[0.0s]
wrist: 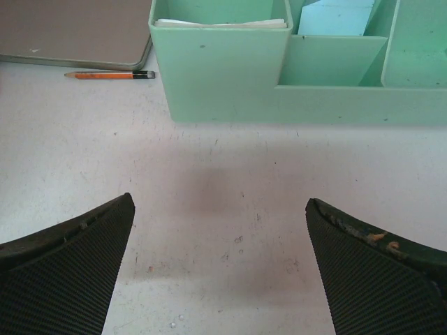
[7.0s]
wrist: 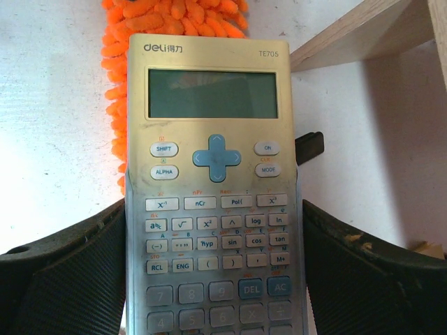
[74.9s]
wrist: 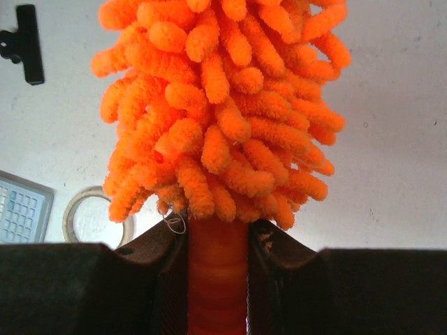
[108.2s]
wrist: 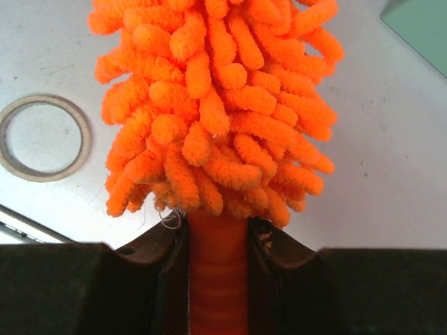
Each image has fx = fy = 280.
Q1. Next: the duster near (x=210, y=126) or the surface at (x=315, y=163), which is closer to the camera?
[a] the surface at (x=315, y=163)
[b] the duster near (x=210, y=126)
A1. [b] the duster near (x=210, y=126)

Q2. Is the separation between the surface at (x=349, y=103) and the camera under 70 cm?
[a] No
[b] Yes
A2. [b] Yes

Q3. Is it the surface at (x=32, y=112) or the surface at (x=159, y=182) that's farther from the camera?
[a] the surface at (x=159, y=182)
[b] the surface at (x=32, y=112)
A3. [b] the surface at (x=32, y=112)

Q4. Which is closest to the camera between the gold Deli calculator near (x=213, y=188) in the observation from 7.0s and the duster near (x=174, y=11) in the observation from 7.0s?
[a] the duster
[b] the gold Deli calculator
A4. [b] the gold Deli calculator

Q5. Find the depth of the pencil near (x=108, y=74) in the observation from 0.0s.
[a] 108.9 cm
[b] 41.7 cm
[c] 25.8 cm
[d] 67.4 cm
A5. [c] 25.8 cm

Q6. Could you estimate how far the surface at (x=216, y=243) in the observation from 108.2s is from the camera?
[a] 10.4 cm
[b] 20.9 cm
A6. [a] 10.4 cm

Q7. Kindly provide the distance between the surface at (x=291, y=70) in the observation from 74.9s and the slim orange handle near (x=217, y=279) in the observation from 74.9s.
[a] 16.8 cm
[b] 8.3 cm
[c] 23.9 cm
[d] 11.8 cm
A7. [b] 8.3 cm

